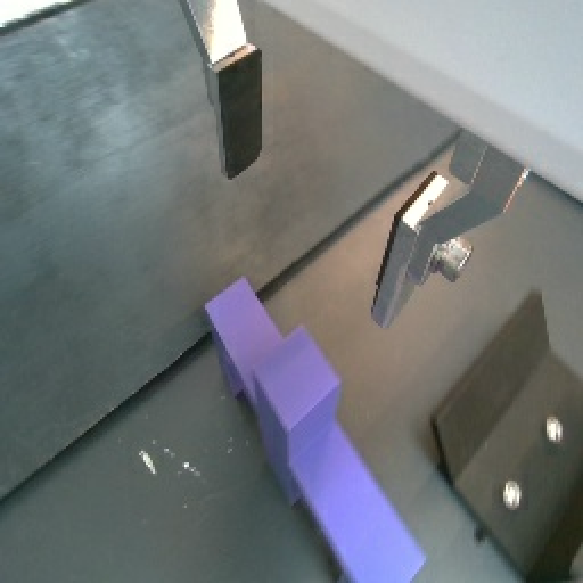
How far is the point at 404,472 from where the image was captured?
24.3cm

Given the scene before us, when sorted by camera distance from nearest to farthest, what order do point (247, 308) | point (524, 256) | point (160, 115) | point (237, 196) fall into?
point (247, 308) < point (160, 115) < point (237, 196) < point (524, 256)

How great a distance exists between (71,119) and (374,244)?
256 millimetres

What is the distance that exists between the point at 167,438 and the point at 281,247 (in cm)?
14.7

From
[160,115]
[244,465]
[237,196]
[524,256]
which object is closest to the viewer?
[244,465]

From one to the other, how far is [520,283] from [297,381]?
0.828ft

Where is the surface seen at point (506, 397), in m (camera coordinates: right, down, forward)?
(0.158, 0.055, 0.251)

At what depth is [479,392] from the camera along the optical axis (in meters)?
0.236

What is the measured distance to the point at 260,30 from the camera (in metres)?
0.299

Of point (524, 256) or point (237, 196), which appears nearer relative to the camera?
point (237, 196)

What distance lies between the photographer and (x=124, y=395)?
0.263 metres

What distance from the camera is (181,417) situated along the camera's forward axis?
0.266 meters

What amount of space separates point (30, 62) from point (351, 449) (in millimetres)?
274

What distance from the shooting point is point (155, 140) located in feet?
0.884

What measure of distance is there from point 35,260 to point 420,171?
0.353 metres

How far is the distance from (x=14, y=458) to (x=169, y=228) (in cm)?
15.6

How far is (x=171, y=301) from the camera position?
275 millimetres

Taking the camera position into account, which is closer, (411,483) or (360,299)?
(411,483)

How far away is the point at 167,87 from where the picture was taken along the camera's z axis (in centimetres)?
27.2

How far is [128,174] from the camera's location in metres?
0.262

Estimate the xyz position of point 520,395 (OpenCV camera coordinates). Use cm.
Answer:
(17.2, 5.5, 25.7)

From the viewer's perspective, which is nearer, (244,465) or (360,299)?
(244,465)

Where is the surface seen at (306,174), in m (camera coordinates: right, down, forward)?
(0.019, -0.081, 0.321)
